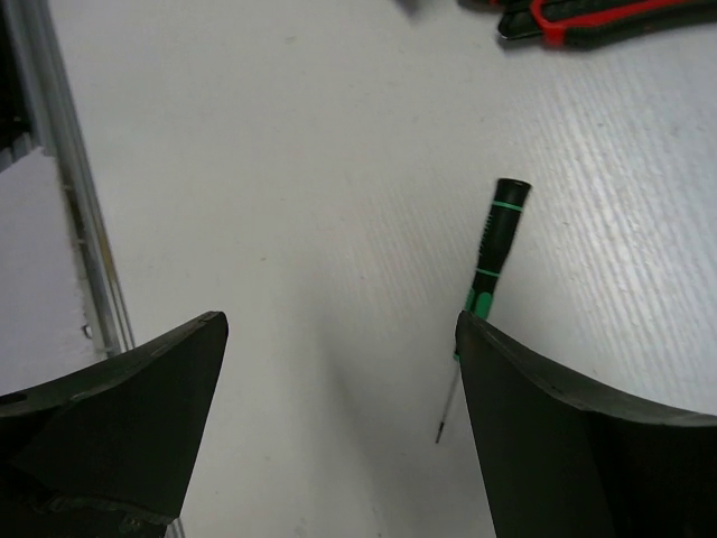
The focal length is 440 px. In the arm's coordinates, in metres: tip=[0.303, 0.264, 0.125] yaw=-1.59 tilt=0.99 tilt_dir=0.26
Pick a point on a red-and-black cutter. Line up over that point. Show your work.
Red-and-black cutter: pixel (574, 22)
Going straight down, the gripper lands at: (421, 313)
Gap right in the image ≈ 0.079 m
Gap up in the image ≈ 0.140 m
Image right, in the arm's axes = (cos(yaw), sin(yaw)) = (cos(-1.59), sin(-1.59)) = (-0.019, -1.000)
Image up, in the arm's axes = (-sin(yaw), cos(yaw)) = (1.000, -0.019)
Move = gap right · image right + gap up · image up = 0.079 · (-0.019, -1.000) + 0.140 · (1.000, -0.019) = (0.138, -0.082) m
Goal = tip + move = (0.303, 0.264) + (0.138, -0.082) = (0.441, 0.182) m
Distance to move = √(0.138² + (-0.082)²) = 0.161 m
Lined up before the move (within 0.02 m)? 0.161 ≥ 0.02, so no
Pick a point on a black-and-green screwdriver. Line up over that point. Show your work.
Black-and-green screwdriver: pixel (511, 191)
Going straight down, the gripper lands at: (421, 313)
Gap right in the image ≈ 0.050 m
Gap up in the image ≈ 0.063 m
Image right, in the arm's axes = (cos(yaw), sin(yaw)) = (cos(-1.59), sin(-1.59)) = (-0.019, -1.000)
Image up, in the arm's axes = (-sin(yaw), cos(yaw)) = (1.000, -0.019)
Move = gap right · image right + gap up · image up = 0.050 · (-0.019, -1.000) + 0.063 · (1.000, -0.019) = (0.062, -0.051) m
Goal = tip + move = (0.303, 0.264) + (0.062, -0.051) = (0.365, 0.213) m
Distance to move = √(0.062² + (-0.051)²) = 0.080 m
Lined up before the move (within 0.02 m)? 0.080 ≥ 0.02, so no
